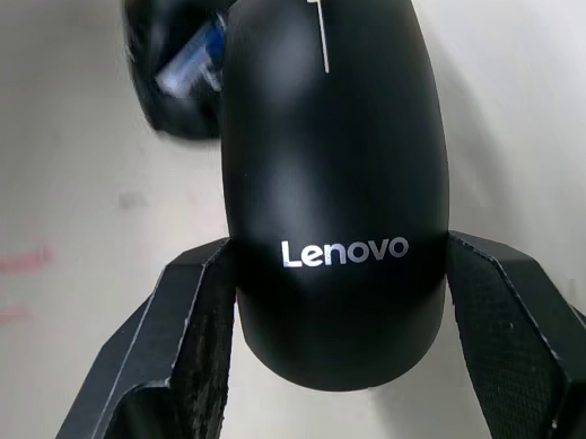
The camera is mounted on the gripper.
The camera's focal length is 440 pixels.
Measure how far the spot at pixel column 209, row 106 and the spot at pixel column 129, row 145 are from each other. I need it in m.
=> 0.038 meters
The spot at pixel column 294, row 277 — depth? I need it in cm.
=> 8.6 centimeters
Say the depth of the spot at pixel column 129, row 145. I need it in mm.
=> 178 millimeters
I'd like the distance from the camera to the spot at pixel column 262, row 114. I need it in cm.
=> 9.8 centimeters
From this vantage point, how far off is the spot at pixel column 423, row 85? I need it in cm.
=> 10.5 centimeters
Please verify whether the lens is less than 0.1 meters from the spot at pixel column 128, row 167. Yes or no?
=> no
